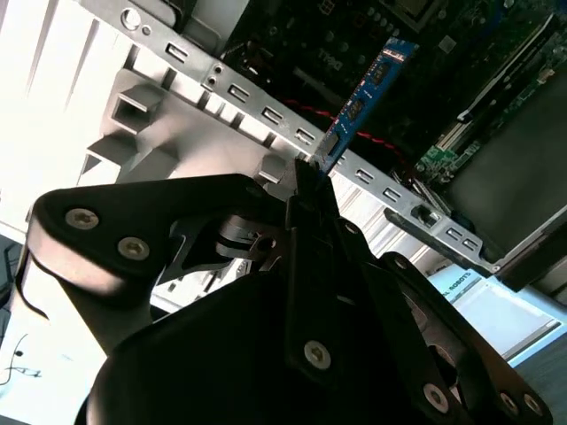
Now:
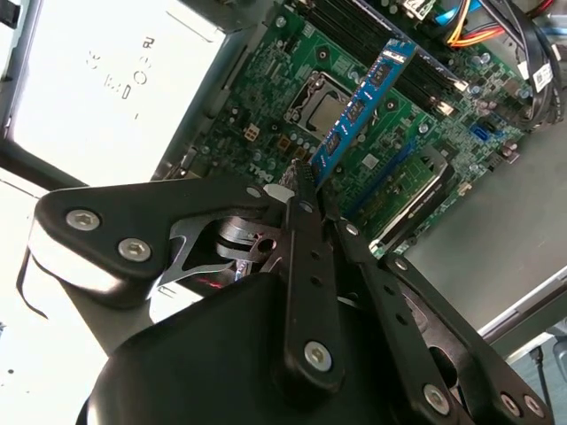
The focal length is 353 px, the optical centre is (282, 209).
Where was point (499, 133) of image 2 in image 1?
out of view
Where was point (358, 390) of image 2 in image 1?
on the gripper
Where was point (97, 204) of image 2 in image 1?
on the gripper
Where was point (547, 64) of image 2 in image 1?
out of view
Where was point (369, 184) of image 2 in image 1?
[445, 70]
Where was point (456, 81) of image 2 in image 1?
out of view
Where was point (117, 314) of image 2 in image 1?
on the gripper
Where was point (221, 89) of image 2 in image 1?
out of view
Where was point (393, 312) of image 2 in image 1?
on the gripper
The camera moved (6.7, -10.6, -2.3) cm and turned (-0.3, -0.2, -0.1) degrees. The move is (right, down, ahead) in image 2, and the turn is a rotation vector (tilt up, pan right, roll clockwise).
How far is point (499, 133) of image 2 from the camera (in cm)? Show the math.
Same point in image 1: out of view, so can't triangulate
Depth ≈ 31.8 cm
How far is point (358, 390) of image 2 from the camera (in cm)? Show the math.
Same point in image 1: it moves with the camera, so can't triangulate
Depth ≈ 7.1 cm
